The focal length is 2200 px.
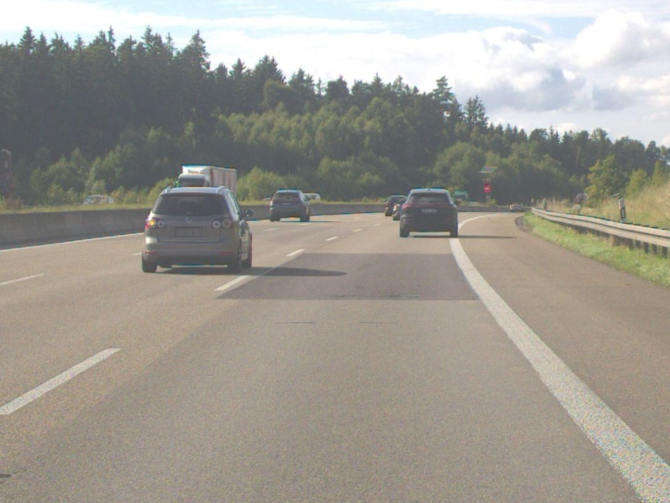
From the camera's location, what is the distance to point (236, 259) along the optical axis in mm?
37201

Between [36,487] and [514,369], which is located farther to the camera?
[514,369]

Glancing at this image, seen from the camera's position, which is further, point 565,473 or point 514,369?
point 514,369

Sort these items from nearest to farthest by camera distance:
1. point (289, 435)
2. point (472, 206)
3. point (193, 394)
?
point (289, 435) → point (193, 394) → point (472, 206)

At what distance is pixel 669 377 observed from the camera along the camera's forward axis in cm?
1793

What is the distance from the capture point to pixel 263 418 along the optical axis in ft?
48.2

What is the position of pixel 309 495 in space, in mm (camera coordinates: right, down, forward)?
(-128, 1214, 11060)

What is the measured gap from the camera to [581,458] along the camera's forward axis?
12.6m

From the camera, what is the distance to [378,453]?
1285cm

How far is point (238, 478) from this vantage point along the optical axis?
11608 mm

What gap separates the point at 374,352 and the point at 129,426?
6.46m

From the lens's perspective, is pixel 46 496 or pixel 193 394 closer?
pixel 46 496

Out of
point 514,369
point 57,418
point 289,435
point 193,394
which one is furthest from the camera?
point 514,369

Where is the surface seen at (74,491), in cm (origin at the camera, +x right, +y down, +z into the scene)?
(-132, 120, 1121)

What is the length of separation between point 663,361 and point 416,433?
20.6 feet

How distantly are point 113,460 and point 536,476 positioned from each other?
2.40 metres

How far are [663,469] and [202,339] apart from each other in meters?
10.3

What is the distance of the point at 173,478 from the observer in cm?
1170

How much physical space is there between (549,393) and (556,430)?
8.99 feet

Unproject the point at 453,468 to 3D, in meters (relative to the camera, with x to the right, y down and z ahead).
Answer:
(0.66, 1.19, 12.21)

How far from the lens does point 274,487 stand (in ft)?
37.3

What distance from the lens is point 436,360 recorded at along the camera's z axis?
19537 millimetres

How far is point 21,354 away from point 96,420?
216 inches
